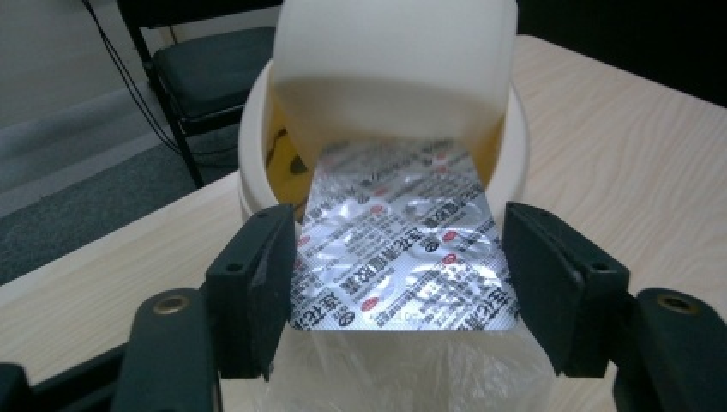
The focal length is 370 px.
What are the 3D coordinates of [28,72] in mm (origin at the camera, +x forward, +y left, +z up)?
(1030, 934, 371)

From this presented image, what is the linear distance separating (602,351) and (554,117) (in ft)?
1.403

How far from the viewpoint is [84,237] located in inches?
42.56

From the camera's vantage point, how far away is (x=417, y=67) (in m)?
0.126

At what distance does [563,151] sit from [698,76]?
474mm

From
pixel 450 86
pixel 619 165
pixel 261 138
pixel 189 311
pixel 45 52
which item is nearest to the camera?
pixel 189 311

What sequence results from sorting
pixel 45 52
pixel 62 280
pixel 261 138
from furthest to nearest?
pixel 45 52
pixel 62 280
pixel 261 138

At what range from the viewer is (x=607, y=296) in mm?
67

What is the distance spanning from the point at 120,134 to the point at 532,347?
62.97 inches

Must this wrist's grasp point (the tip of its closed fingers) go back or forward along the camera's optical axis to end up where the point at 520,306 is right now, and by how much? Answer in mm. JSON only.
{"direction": "back", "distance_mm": 26}

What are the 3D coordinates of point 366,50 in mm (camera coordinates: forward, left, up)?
(128, -1, 54)

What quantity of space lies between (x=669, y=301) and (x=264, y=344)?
74 mm

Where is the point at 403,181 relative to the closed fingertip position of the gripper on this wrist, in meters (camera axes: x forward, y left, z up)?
(0.002, -0.003, 0.015)

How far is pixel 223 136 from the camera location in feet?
4.275

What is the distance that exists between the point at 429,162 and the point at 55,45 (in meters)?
1.309

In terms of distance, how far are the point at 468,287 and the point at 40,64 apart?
4.527 ft

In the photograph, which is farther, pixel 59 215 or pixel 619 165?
pixel 59 215

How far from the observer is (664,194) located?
35.4 centimetres

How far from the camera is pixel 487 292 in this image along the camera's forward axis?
0.089 metres

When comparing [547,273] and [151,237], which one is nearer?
[547,273]

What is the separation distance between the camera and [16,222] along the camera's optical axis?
112.0 centimetres

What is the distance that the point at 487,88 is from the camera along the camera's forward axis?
13.1 centimetres

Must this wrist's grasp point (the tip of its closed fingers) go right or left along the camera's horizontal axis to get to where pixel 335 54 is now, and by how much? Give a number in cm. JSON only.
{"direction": "left", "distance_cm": 2.0}

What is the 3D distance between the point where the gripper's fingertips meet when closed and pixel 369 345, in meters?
0.059

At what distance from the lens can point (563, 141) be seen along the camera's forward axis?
40.5cm

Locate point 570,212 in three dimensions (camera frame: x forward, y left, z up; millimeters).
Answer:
(339, -189, -5)

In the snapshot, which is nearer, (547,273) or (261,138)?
(547,273)
